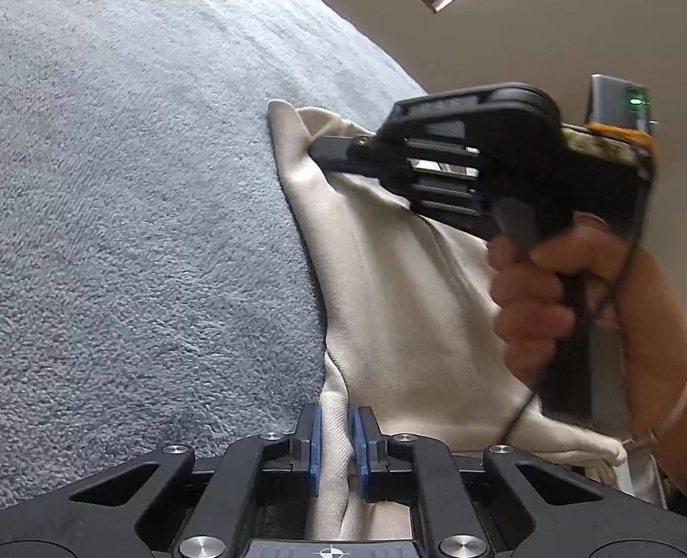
- farther of the spot at (349, 17) and the spot at (676, 209): the spot at (676, 209)
- farther of the spot at (108, 115) and the spot at (195, 173): the spot at (195, 173)
- farther of the spot at (114, 166) and the spot at (321, 311): the spot at (321, 311)
- distance the spot at (135, 191) to the spot at (676, 209): 205 cm
- the spot at (114, 166)–the spot at (349, 17) distance: 127 cm
